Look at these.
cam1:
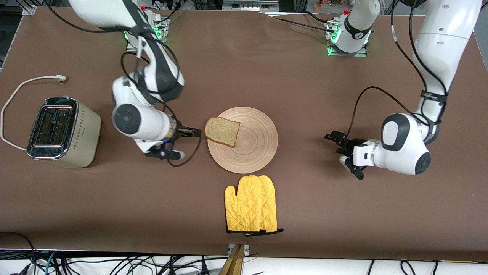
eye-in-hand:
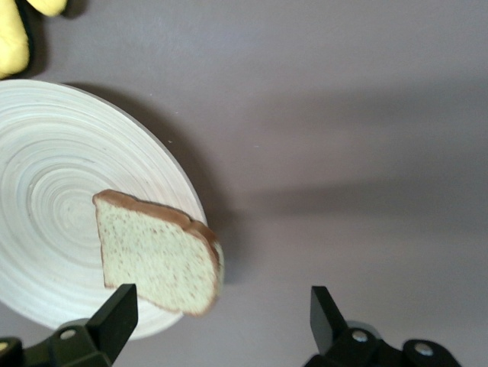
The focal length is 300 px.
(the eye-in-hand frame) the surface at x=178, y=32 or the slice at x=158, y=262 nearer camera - the surface at x=178, y=32
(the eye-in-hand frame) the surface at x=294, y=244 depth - 12.3 inches
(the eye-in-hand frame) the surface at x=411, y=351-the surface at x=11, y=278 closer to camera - the surface at x=411, y=351
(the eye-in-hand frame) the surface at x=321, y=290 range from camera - 5.5 inches
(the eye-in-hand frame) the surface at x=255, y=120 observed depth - 10.6 inches
